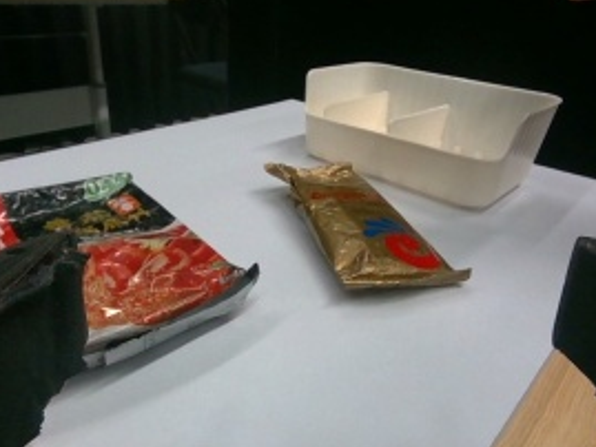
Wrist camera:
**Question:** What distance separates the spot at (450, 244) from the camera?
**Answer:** 0.395m

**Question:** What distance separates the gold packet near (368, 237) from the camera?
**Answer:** 0.339m

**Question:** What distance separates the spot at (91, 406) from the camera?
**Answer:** 0.220m

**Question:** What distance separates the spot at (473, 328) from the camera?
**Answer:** 0.299m

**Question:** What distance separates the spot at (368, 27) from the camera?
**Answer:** 1.327m

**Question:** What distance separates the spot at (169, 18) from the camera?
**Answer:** 2.464m

